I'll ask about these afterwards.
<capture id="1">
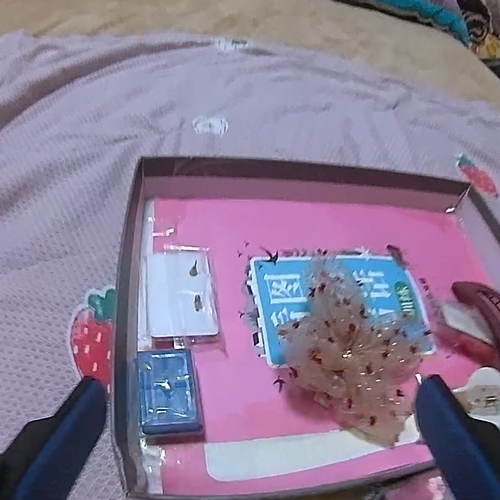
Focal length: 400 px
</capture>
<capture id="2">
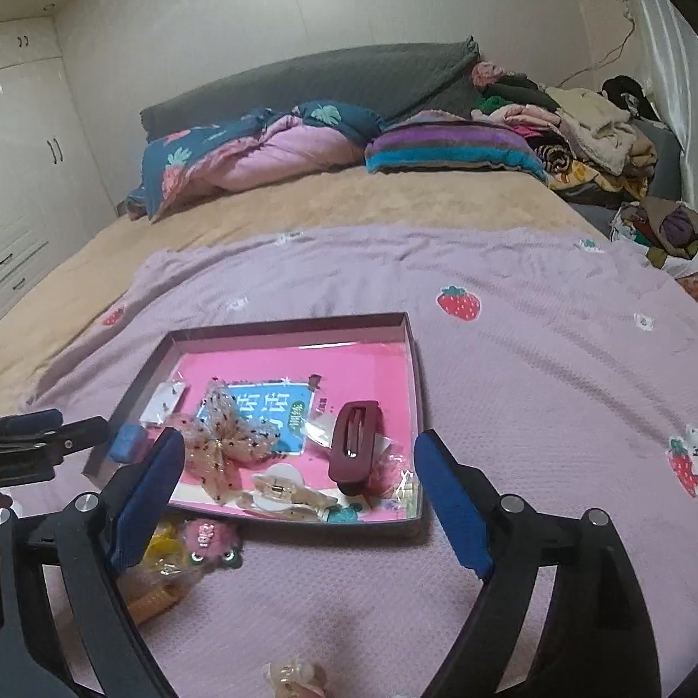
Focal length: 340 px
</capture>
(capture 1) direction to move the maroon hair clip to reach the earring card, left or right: left
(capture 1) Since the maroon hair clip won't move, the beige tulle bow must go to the right in the image to meet it.
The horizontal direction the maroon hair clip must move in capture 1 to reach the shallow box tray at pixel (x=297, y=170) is left.
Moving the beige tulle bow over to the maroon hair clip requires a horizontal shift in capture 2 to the right.
